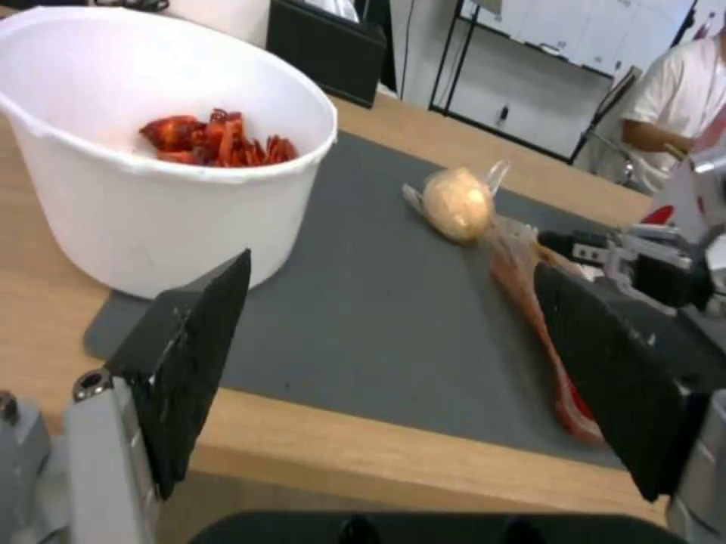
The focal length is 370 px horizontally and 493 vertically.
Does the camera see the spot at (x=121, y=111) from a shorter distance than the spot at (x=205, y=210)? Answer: No
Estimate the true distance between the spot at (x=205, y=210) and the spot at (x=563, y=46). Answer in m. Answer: Roughly 3.252 metres
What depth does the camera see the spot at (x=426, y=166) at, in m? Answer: Roughly 0.568 metres
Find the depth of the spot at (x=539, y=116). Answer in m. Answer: Roughly 3.116 metres
